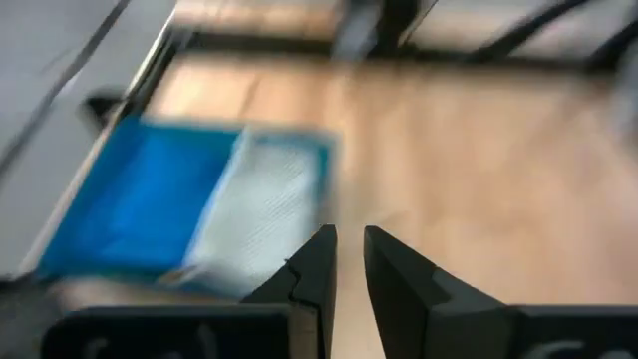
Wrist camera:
Give me the range from the camera to the grey towel near 261,215. Measure in millimeters. Reply in plain English.

The camera is 307 millimetres from the grey towel near 261,215.

From this vantage point, how far off is pixel 35,25? Measure in millimeters. Reply in plain English.

1845 millimetres.

how much deeper in the frame is pixel 462,27 than pixel 574,145
Measure in millimeters. Reply in plain English.

My estimate is 109 millimetres.

Could you estimate how far pixel 51,64 is from the camera? Measure in millimeters. Reply in plain English.

1665 millimetres, roughly.

